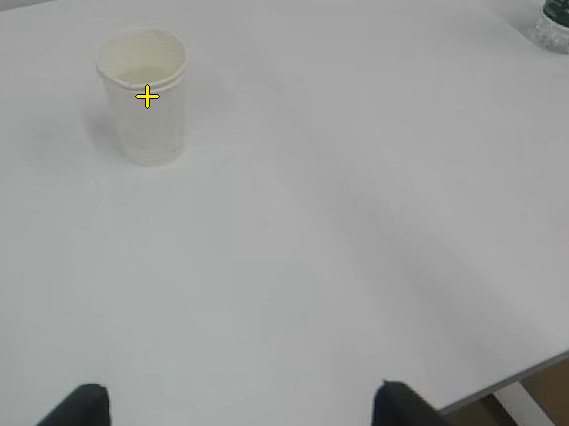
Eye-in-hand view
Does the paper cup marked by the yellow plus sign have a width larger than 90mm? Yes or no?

no

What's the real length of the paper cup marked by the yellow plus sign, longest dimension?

Maybe 103mm.

